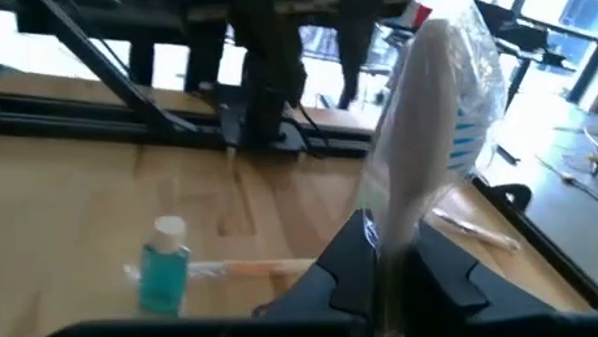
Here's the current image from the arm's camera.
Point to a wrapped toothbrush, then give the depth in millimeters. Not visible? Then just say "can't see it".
(424, 141), 77 millimeters
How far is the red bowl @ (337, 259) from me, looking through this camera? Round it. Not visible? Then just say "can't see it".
can't see it
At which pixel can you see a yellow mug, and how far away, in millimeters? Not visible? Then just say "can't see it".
can't see it
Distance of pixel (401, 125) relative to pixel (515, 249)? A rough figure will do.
582 millimeters
